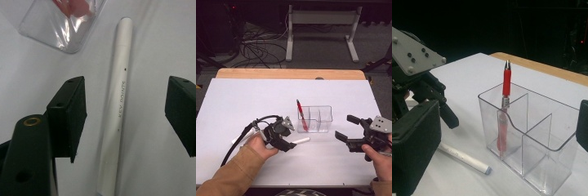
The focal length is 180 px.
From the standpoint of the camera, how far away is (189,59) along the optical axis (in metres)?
0.150

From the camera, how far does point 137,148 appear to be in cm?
13.8

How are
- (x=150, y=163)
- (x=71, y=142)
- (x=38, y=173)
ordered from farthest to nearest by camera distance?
(x=150, y=163)
(x=71, y=142)
(x=38, y=173)

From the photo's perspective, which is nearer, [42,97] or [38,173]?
[38,173]

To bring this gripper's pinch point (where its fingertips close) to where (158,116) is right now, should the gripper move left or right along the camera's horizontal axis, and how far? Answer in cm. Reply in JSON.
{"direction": "right", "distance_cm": 3.0}

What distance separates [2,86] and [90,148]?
90 millimetres

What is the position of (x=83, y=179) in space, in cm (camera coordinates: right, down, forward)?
(-1.1, 6.2, 13.6)

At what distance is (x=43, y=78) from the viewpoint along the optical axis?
0.155 meters

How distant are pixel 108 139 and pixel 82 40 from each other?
0.088 meters

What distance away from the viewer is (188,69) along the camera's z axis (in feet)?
0.485

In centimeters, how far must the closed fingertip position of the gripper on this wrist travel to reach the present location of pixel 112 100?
2.6

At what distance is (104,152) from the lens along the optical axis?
0.421 feet

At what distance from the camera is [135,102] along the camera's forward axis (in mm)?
145

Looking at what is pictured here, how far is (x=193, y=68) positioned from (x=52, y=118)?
0.130 m

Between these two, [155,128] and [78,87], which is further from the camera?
[155,128]

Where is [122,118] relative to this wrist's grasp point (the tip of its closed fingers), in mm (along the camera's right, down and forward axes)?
(-2, 14, 24)

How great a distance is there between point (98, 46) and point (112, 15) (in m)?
0.033

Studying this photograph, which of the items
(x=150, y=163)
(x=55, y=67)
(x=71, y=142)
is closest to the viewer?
(x=71, y=142)

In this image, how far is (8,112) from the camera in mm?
151

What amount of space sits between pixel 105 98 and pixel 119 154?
47 millimetres

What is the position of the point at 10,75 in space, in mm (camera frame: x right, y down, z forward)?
(-73, -19, 157)

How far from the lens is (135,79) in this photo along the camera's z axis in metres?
0.149

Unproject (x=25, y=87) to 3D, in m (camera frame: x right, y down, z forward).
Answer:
(-0.060, -0.009, 0.154)

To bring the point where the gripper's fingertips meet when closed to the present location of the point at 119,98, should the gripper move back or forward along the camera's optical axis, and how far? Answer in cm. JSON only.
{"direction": "forward", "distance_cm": 2.4}

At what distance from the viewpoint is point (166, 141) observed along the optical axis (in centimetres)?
13.7

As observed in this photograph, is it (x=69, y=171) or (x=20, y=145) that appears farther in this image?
(x=69, y=171)
